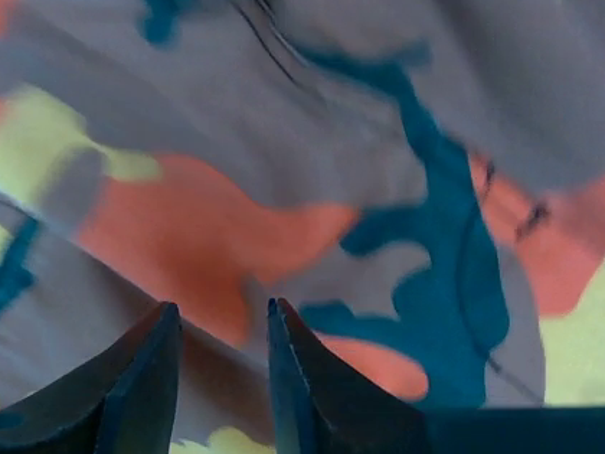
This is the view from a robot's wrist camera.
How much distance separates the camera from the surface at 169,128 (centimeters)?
about 18 cm
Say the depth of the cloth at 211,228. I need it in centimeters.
about 17 cm
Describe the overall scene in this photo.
A blurry close-up shows patterned fabric filling the view, with irregular patches of grey, teal, orange-red and pale yellow. Two dark gripper fingers reach in from the bottom edge.
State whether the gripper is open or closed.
It is open.
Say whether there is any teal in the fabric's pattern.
Yes, the fabric has teal patches.
